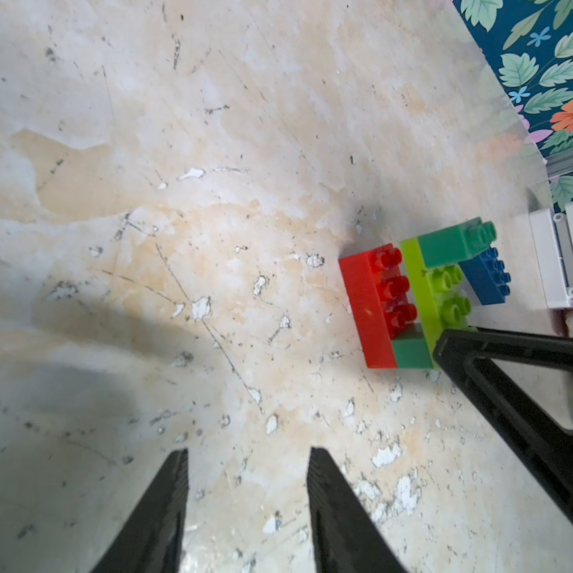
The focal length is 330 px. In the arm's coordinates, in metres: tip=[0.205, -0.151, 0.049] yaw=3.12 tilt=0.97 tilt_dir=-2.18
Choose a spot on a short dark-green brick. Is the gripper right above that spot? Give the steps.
Short dark-green brick: at (410, 350)
Spot straight below the gripper: (252, 465)
Gap right in the picture ~ 0.116 m
Gap up in the picture ~ 0.036 m
Picture right, in the arm's axes = (cos(yaw), sin(yaw)) = (cos(3.12), sin(3.12)) = (-1.000, 0.022)
Picture up, in the arm's axes = (-sin(yaw), cos(yaw)) = (-0.022, -1.000)
Move = gap right * picture right + gap up * picture up = 0.116 * (-1.000, 0.022) + 0.036 * (-0.022, -1.000) = (-0.117, -0.033) m
Goal = tip + move = (0.205, -0.151) + (-0.117, -0.033) = (0.088, -0.184) m
Distance to move = sqrt((-0.117)**2 + (-0.033)**2) = 0.122 m
Lined up (within 0.02 m)? 0.122 >= 0.02, so no
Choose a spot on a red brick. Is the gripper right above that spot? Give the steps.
Red brick: at (371, 306)
Spot straight below the gripper: (252, 465)
Gap right in the picture ~ 0.104 m
Gap up in the picture ~ 0.059 m
Picture right, in the arm's axes = (cos(yaw), sin(yaw)) = (cos(3.12), sin(3.12)) = (-1.000, 0.022)
Picture up, in the arm's axes = (-sin(yaw), cos(yaw)) = (-0.022, -1.000)
Move = gap right * picture right + gap up * picture up = 0.104 * (-1.000, 0.022) + 0.059 * (-0.022, -1.000) = (-0.105, -0.057) m
Goal = tip + move = (0.205, -0.151) + (-0.105, -0.057) = (0.100, -0.208) m
Distance to move = sqrt((-0.105)**2 + (-0.057)**2) = 0.119 m
Lined up (within 0.02 m)? 0.119 >= 0.02, so no
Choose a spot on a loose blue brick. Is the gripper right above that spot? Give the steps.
Loose blue brick: at (490, 280)
Spot straight below the gripper: (252, 465)
Gap right in the picture ~ 0.294 m
Gap up in the picture ~ 0.104 m
Picture right, in the arm's axes = (cos(yaw), sin(yaw)) = (cos(3.12), sin(3.12)) = (-1.000, 0.022)
Picture up, in the arm's axes = (-sin(yaw), cos(yaw)) = (-0.022, -1.000)
Move = gap right * picture right + gap up * picture up = 0.294 * (-1.000, 0.022) + 0.104 * (-0.022, -1.000) = (-0.296, -0.098) m
Goal = tip + move = (0.205, -0.151) + (-0.296, -0.098) = (-0.091, -0.249) m
Distance to move = sqrt((-0.296)**2 + (-0.098)**2) = 0.312 m
Lined up (within 0.02 m)? 0.312 >= 0.02, so no
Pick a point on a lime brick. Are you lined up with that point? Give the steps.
Lime brick: at (438, 290)
Spot straight below the gripper: (252, 465)
Gap right in the picture ~ 0.114 m
Gap up in the picture ~ 0.062 m
Picture right, in the arm's axes = (cos(yaw), sin(yaw)) = (cos(3.12), sin(3.12)) = (-1.000, 0.022)
Picture up, in the arm's axes = (-sin(yaw), cos(yaw)) = (-0.022, -1.000)
Move = gap right * picture right + gap up * picture up = 0.114 * (-1.000, 0.022) + 0.062 * (-0.022, -1.000) = (-0.115, -0.059) m
Goal = tip + move = (0.205, -0.151) + (-0.115, -0.059) = (0.090, -0.210) m
Distance to move = sqrt((-0.115)**2 + (-0.059)**2) = 0.129 m
Lined up (within 0.02 m)? 0.129 >= 0.02, so no
